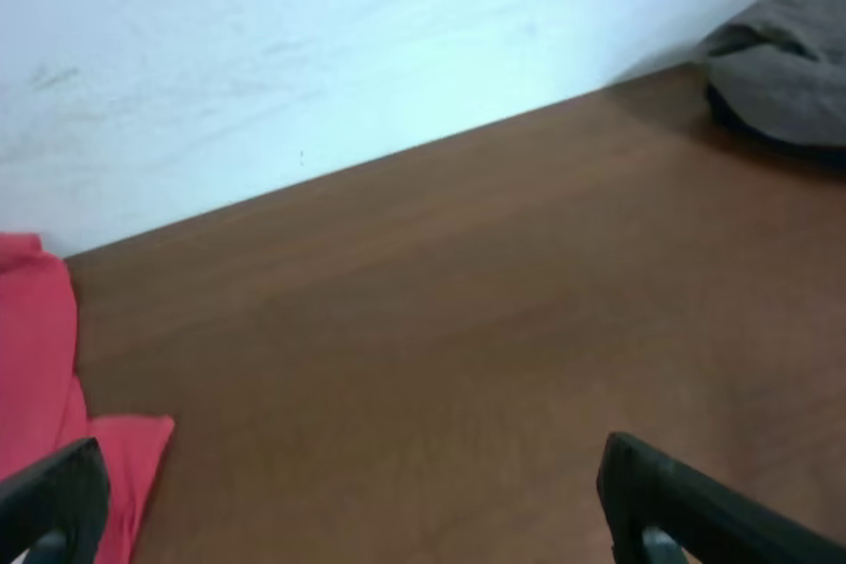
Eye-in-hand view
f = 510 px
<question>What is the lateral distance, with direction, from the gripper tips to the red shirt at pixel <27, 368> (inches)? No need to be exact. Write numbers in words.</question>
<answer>left ten inches</answer>
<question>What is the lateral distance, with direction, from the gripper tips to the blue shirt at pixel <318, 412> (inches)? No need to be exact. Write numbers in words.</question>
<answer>not found</answer>
